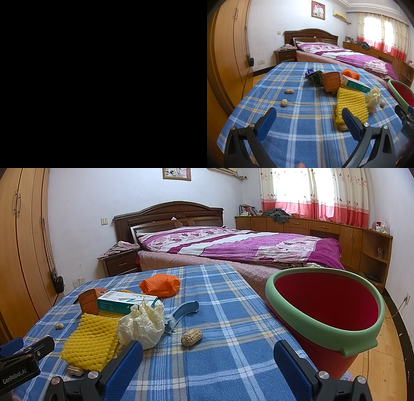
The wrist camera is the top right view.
Could you tell me how far apart the crumpled white wrapper seen at (373, 98) and the blue plaid tablecloth seen at (297, 122) really are (mm)? Tell me briefly. Approximately 178mm.
Does the blue plaid tablecloth seen at (297, 122) lie beyond 300mm of the camera? no
Do you think the white-green carton seen at (354, 84) or the crumpled white wrapper seen at (373, 98) is closer to the camera? Tell me briefly. That's the crumpled white wrapper.
Now find how far the nightstand seen at (286, 55) is from the white-green carton seen at (354, 84). I need it in mm. Tell me briefly. Around 1662mm, point to point.
Any idea how far the green carton seen at (315, 77) is from the orange box seen at (332, 81) (mm)? Tell me briefly. About 76mm, straight-line.
What distance is the green carton seen at (315, 77) from the camera at (mm)? Tell me briefly. I'd estimate 264mm.
If you measured from the camera, would the orange box seen at (332, 81) or the surface at (290, 32) be closer? Tell me briefly. The orange box seen at (332, 81) is in front.
